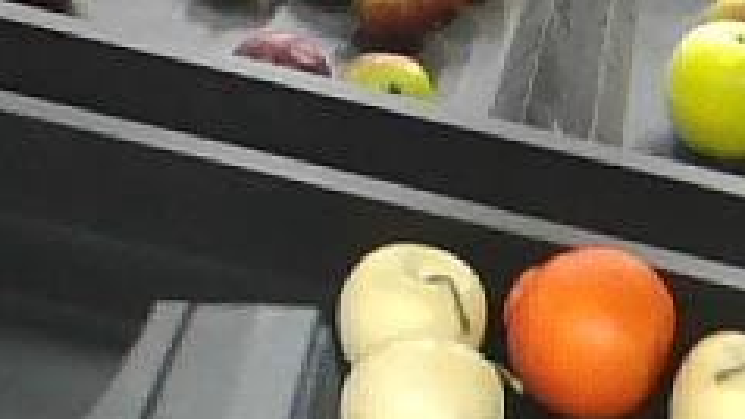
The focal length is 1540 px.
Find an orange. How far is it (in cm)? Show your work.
Position in the image: (590, 317)
Opposite edges: (508, 334), (674, 334)
Apparent size = 674 − 508 = 166 px
True size ≈ 9.0 cm
Depth = focal length × true size ÷ apparent size = 1540 × 9.0 ÷ 166 = 83.5 cm
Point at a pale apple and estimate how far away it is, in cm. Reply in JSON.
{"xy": [737, 395], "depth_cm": 80.3}
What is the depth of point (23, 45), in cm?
101.7
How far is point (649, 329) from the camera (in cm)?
83.2
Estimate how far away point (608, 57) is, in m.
1.266
